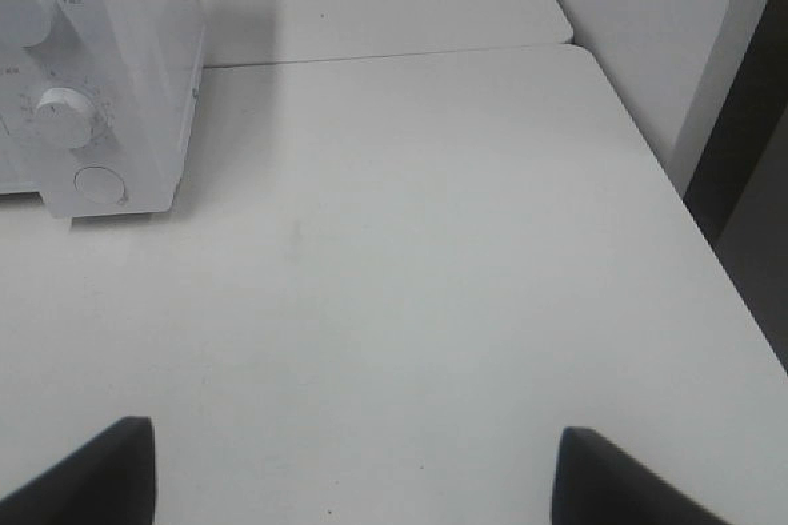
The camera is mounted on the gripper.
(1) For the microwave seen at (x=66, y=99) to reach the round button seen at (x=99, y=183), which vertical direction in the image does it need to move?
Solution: down
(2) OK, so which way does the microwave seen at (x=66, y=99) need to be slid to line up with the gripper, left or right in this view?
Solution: right
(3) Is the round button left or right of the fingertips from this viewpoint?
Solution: left
